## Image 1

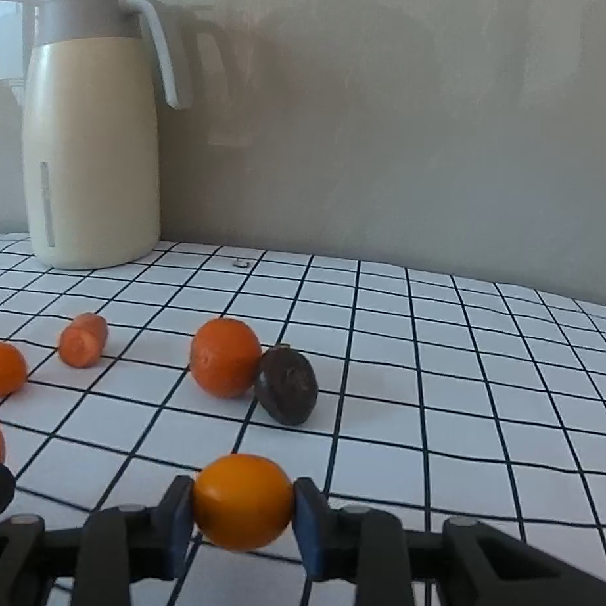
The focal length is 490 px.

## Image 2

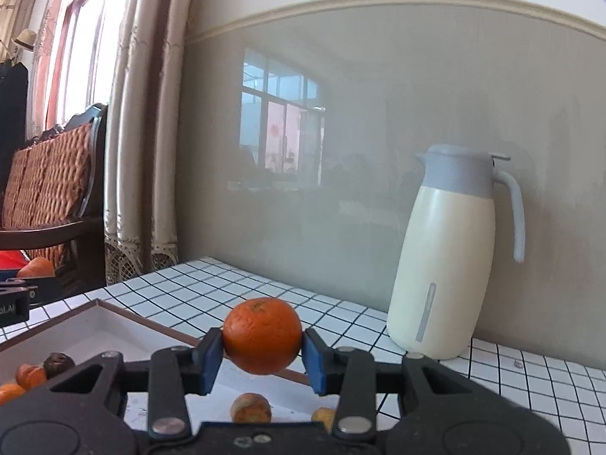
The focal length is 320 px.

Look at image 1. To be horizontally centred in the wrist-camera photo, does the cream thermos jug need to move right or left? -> right
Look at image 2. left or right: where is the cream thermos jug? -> right
